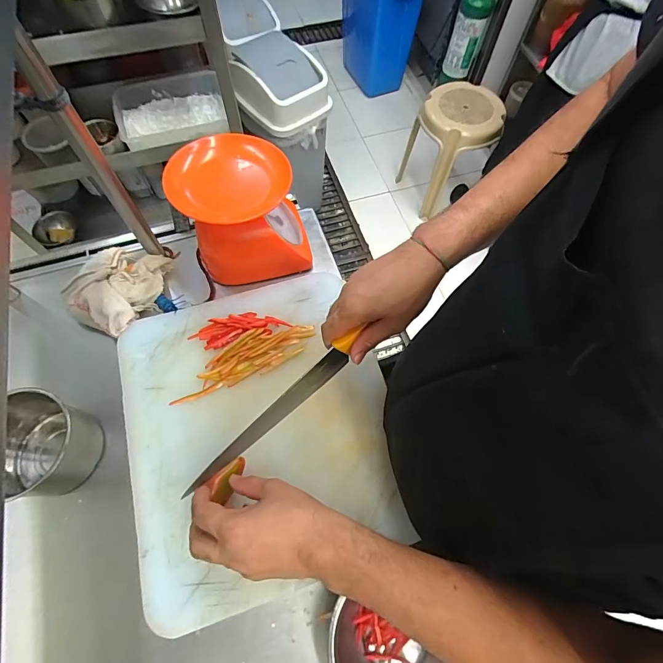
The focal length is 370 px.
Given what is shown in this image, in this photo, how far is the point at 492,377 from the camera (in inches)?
9.68

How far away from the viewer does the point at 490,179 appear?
1.214 feet

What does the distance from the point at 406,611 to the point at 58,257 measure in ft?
2.33

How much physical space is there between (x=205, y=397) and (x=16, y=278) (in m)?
0.41

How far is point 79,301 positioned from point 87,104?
1033 mm

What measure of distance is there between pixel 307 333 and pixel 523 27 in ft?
5.78

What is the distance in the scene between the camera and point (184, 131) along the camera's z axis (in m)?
1.11

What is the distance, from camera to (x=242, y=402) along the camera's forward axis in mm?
508

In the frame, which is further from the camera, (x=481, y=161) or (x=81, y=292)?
(x=481, y=161)

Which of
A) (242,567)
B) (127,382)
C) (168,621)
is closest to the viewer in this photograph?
(242,567)

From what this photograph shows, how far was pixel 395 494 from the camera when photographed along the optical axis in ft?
1.49

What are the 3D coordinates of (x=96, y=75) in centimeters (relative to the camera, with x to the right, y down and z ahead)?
(-76.2, -82.8, 119.8)

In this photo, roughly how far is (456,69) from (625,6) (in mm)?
934

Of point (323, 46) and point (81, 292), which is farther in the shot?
point (323, 46)

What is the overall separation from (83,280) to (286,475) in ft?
1.36

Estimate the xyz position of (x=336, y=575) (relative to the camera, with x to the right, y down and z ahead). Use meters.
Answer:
(0.004, 0.211, 0.320)

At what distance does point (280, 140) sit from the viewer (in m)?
1.28

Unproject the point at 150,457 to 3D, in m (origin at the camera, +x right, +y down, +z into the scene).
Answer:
(-0.228, 0.158, 0.466)

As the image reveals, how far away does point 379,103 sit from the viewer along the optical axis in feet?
6.93

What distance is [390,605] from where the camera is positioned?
302 mm

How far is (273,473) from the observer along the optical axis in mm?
457

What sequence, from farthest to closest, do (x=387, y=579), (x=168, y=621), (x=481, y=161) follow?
(x=481, y=161), (x=168, y=621), (x=387, y=579)

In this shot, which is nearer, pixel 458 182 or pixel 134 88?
pixel 134 88
